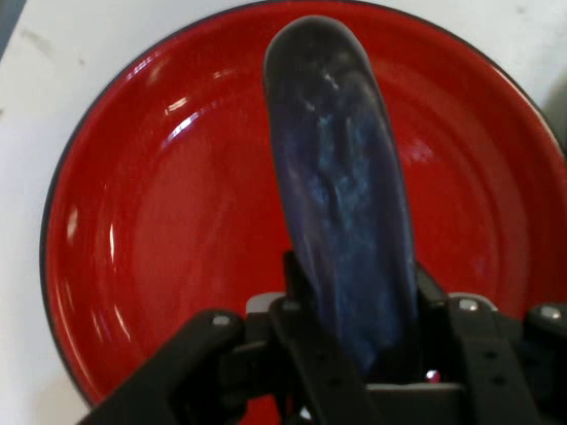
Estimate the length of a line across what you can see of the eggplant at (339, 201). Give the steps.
Real size ≈ 3.1 cm
Edges: (284, 213), (406, 188)
Size in pixels = √((406 − 284)² + (213 − 188)²) = 125 px
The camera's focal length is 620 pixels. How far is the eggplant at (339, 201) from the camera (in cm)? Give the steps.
Depth = focal length × real size / size in pixels = 620 × 3.1 / 125 = 15.4 cm
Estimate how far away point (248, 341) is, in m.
0.14
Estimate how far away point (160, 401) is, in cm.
10.5
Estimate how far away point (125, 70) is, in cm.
31.0
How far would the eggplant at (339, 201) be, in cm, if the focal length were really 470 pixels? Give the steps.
Depth = focal length × real size / size in pixels = 470 × 3.1 / 125 = 11.7 cm
